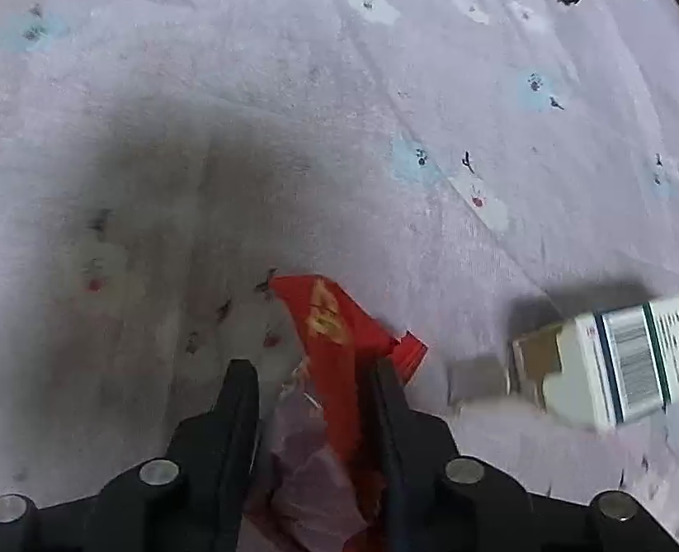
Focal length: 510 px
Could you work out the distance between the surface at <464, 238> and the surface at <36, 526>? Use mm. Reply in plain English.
The vector from the surface at <464, 238> to the surface at <36, 526> has a length of 151 mm.
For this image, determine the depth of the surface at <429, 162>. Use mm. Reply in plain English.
From the viewpoint of this photo, the surface at <429, 162> is 179 mm away.
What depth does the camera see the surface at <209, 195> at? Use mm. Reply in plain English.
In camera coordinates, the surface at <209, 195> has a depth of 148 mm.
